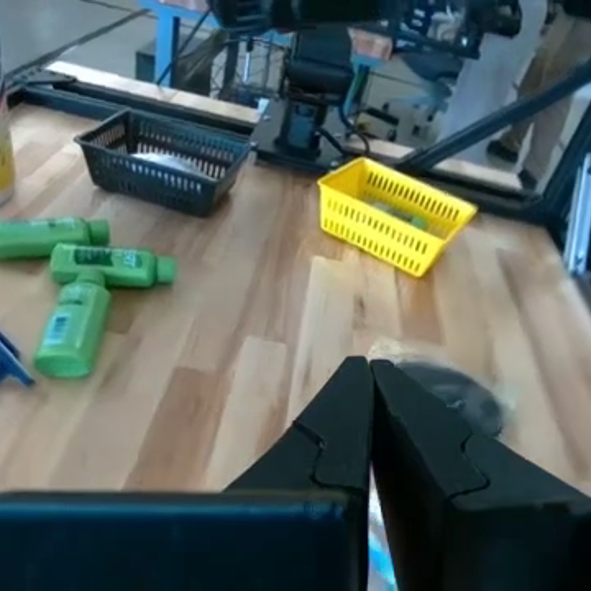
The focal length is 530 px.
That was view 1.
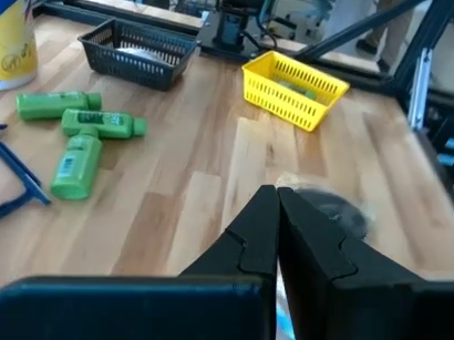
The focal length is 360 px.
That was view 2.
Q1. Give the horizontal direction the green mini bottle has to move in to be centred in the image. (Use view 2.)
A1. Right.

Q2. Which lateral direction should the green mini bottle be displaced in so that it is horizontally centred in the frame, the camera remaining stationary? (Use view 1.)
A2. Right.

